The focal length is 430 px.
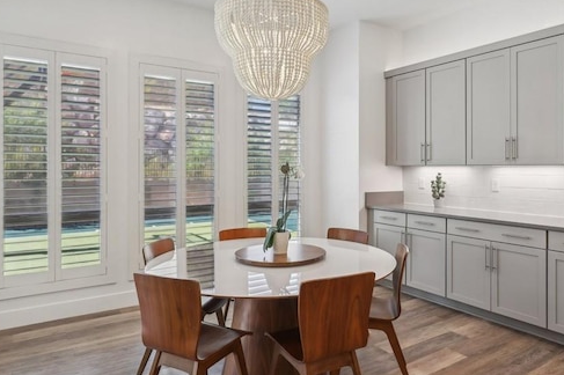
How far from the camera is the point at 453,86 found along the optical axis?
4002mm

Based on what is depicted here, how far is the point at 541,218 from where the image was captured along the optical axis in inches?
138

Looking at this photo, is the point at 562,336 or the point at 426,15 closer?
the point at 562,336

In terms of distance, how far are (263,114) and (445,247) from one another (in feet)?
7.71

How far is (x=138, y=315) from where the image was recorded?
393 cm

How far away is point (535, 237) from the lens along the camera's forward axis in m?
3.12

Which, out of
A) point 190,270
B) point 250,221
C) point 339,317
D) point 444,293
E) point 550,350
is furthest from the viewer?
point 250,221

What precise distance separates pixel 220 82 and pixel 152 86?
0.69 metres

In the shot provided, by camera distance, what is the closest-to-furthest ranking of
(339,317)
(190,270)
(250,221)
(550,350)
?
(339,317) < (190,270) < (550,350) < (250,221)

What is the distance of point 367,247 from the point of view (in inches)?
118

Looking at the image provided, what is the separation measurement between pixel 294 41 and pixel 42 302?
10.1 feet

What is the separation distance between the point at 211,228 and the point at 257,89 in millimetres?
2201

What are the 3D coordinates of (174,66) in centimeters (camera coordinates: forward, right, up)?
(422, -105, 119)

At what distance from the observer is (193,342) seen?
1.99 metres

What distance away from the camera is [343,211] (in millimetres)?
4821

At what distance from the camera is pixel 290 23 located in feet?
7.72

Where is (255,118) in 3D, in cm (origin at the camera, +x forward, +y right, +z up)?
(468, -29, 76)

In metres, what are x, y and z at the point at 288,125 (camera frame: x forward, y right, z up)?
(4.91, 0.08, 0.72)

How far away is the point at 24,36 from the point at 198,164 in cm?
178

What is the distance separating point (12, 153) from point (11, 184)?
0.82 ft

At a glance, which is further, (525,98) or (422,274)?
(422,274)

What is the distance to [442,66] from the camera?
4.09 meters

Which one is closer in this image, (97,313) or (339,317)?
(339,317)
